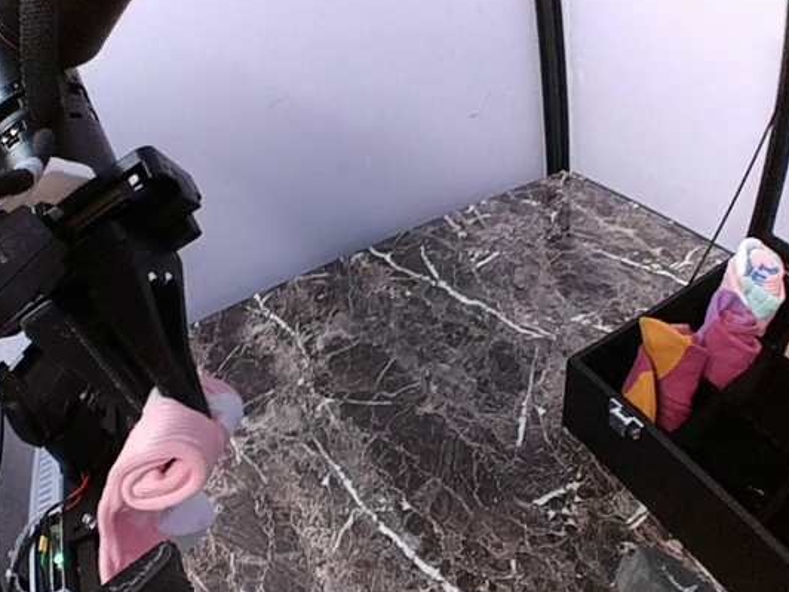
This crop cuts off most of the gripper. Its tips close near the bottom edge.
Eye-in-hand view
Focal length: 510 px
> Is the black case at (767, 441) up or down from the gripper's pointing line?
Down.
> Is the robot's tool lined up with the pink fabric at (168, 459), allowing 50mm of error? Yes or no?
No.
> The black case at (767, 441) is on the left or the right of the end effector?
Right.
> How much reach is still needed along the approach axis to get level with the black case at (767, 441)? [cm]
16cm.
